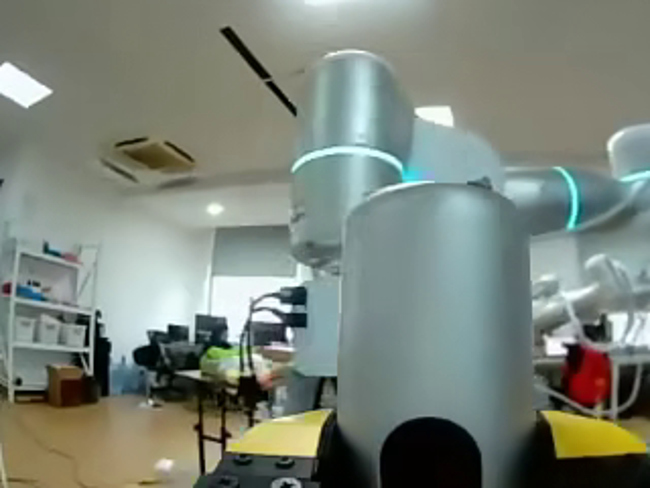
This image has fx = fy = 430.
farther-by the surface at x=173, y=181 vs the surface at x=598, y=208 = 4.37 meters
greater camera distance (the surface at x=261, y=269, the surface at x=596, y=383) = the surface at x=261, y=269
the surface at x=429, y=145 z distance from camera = 0.38 meters
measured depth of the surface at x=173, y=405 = 4.62 meters
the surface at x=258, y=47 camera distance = 2.49 meters
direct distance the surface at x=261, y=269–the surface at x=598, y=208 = 5.29 meters
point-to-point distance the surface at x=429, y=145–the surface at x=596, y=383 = 3.80 meters
